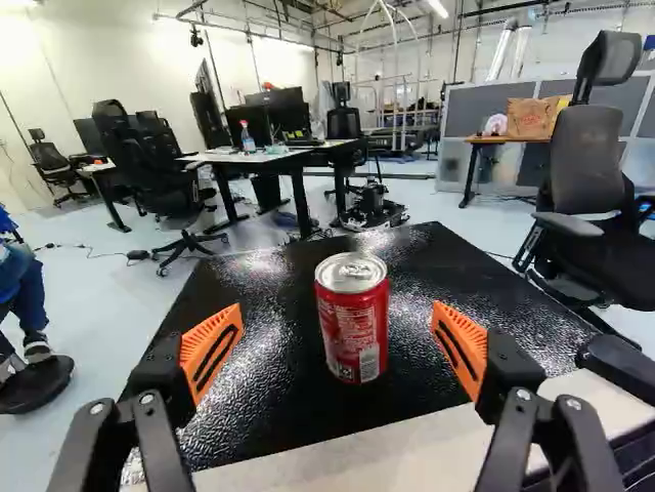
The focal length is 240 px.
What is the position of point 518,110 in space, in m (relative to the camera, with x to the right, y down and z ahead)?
(1.606, -1.296, 2.136)

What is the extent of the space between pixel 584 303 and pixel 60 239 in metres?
4.827

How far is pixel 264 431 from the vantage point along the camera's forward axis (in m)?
0.185

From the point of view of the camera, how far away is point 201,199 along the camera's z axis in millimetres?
1879

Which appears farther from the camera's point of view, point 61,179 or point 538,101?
point 61,179

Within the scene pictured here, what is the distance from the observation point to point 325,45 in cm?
640.0

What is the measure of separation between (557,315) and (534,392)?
209mm

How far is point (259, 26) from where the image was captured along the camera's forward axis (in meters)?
5.518

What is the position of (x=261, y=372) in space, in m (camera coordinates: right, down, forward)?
(-0.071, 0.109, 0.229)

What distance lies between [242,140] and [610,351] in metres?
2.304

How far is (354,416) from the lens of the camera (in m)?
0.190

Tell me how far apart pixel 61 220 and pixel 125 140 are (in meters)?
3.773

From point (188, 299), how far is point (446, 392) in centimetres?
32.8

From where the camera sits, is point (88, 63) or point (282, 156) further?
point (88, 63)

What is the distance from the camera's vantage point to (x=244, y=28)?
5.340 m

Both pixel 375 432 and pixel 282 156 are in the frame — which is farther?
pixel 282 156

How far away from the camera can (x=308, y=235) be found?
7.338 ft

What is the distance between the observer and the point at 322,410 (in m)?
0.196

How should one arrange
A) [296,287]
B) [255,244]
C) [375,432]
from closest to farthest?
[375,432], [296,287], [255,244]

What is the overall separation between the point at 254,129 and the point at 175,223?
0.977 m

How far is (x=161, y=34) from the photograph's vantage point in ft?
14.510

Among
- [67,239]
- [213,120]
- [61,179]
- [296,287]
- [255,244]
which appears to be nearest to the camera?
[296,287]

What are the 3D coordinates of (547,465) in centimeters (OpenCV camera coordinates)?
(13.4, 13.4, 15.0)
